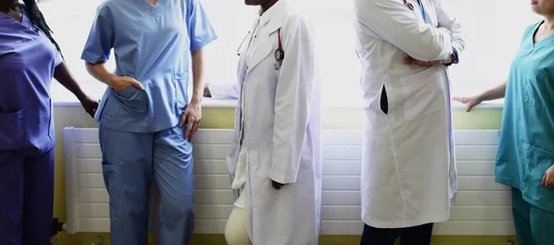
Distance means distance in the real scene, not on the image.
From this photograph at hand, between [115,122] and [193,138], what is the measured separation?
1.18ft

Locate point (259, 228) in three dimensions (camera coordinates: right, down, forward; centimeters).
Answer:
(-6, 35, 185)

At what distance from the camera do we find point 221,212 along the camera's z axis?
7.80 ft

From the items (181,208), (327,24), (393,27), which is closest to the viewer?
(393,27)

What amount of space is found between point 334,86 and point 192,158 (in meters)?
0.77

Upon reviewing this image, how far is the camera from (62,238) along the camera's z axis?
2505mm

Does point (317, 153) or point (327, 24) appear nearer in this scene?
point (317, 153)

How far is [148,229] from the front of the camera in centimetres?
237

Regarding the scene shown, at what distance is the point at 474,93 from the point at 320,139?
2.75 feet

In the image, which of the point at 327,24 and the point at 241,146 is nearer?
the point at 241,146

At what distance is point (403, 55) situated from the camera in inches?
73.3

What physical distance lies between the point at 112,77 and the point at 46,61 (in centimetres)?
24

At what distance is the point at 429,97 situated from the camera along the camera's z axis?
188 cm

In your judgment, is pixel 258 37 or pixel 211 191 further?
pixel 211 191

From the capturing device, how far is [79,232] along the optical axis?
8.20 ft

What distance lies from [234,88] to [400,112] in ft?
2.69

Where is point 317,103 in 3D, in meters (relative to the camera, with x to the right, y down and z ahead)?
(0.14, -0.07, 1.92)

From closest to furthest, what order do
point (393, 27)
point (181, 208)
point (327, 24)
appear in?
point (393, 27) → point (181, 208) → point (327, 24)

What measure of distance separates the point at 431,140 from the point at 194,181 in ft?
3.29

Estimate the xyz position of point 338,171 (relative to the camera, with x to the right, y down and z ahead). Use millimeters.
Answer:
(256, 207, 2336)

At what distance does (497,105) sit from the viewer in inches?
92.2

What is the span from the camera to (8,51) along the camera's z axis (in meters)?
1.87

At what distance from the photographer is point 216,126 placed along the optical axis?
239cm
